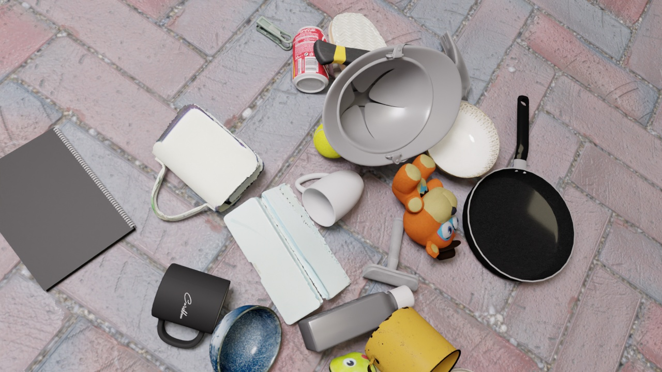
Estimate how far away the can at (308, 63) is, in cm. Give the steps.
Edge pixels: (307, 26), (311, 93)
Real size ≈ 12.1 cm
Apparent size = √((311 - 307)² + (93 - 26)²) = 67 px
Focal length ≈ 470 px
Depth = focal length × real size / apparent size = 470 × 12.1 / 67 = 84.9 cm
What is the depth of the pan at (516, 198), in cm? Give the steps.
Edge pixels: (518, 98), (572, 249)
Real size ≈ 29.2 cm
Apparent size = √((572 - 518)² + (249 - 98)²) = 160 px
Depth = focal length × real size / apparent size = 470 × 29.2 / 160 = 85.8 cm
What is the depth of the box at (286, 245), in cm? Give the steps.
Edge pixels: (249, 198), (318, 308)
Real size ≈ 20.4 cm
Apparent size = √((318 - 249)² + (308 - 198)²) = 130 px
Depth = focal length × real size / apparent size = 470 × 20.4 / 130 = 73.8 cm
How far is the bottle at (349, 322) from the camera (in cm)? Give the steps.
Edge pixels: (303, 339), (414, 296)
Real size ≈ 17.9 cm
Apparent size = √((414 - 303)² + (339 - 296)²) = 119 px
Depth = focal length × real size / apparent size = 470 × 17.9 / 119 = 70.7 cm
